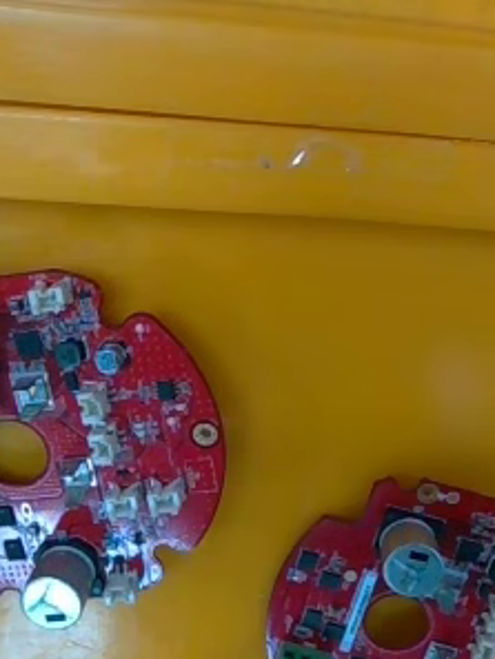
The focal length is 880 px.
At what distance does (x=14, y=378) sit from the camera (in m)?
0.215

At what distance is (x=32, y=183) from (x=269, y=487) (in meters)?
0.124

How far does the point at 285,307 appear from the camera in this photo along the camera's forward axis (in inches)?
8.85

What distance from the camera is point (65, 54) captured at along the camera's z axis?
0.459ft

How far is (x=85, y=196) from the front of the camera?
0.148 metres

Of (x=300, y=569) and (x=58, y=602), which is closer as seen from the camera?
(x=58, y=602)

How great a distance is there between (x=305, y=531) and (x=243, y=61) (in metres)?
0.146

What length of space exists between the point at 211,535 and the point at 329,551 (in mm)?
34

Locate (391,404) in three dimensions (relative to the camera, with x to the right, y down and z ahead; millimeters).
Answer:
(39, 21, 236)

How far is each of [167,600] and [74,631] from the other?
29 millimetres

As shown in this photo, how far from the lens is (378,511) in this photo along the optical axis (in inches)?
9.48

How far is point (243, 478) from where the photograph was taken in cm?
24.0

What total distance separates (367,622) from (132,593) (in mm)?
71

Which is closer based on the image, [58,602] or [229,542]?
[58,602]

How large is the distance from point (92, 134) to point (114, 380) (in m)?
0.082

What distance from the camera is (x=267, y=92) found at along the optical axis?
0.144m

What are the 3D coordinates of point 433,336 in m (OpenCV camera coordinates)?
(0.049, 0.002, 0.230)

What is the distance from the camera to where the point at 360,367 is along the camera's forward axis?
0.232 meters

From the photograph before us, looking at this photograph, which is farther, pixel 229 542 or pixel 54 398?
pixel 229 542

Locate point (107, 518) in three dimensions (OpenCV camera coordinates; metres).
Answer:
(-0.036, 0.049, 0.225)

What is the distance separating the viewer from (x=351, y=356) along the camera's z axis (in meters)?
0.231
